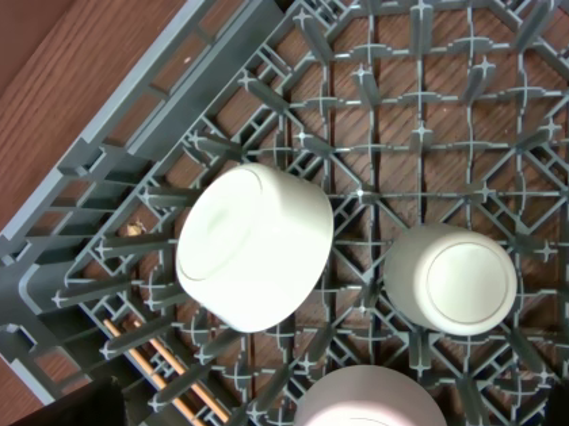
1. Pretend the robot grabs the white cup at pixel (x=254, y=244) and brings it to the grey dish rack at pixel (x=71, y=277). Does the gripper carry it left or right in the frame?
Left
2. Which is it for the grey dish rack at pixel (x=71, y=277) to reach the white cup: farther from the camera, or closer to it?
Closer
